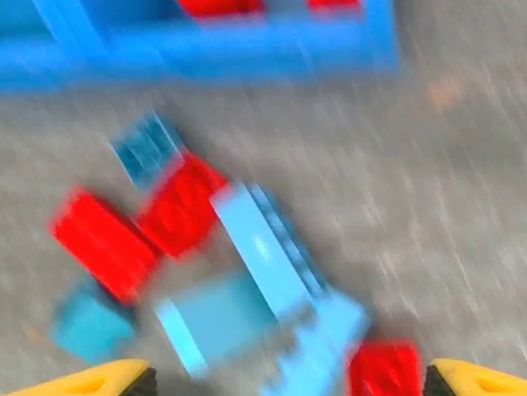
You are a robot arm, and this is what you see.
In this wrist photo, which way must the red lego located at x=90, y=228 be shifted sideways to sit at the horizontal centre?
right

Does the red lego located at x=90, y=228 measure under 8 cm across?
yep

